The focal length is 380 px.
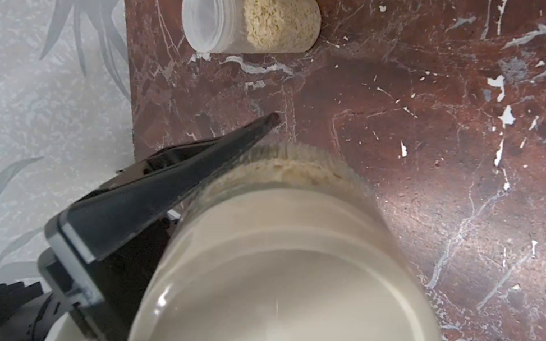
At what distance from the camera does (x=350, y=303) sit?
0.092 metres

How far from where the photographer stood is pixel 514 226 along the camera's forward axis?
27.3 cm

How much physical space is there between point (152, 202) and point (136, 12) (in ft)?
1.850

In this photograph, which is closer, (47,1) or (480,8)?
(480,8)

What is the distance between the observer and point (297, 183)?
0.358 ft

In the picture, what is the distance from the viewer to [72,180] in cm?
73.0

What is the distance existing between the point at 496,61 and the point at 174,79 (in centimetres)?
43.4

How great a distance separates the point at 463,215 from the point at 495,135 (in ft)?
0.214

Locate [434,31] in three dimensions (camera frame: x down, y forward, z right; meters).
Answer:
(-0.101, 0.283, 0.125)

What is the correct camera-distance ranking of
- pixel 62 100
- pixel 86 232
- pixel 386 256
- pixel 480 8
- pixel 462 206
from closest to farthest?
pixel 386 256
pixel 86 232
pixel 480 8
pixel 462 206
pixel 62 100

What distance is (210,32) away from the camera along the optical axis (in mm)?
291

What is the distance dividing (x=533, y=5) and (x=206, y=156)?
240 millimetres

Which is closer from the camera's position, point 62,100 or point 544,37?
point 544,37

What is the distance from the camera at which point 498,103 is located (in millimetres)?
262

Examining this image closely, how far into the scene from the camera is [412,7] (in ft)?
0.955

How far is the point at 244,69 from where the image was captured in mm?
448

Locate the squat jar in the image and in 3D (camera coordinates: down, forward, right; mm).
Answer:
(280, 323), at (35, 96, 2)

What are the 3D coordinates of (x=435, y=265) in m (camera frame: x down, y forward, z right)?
(0.075, 0.324, 0.140)
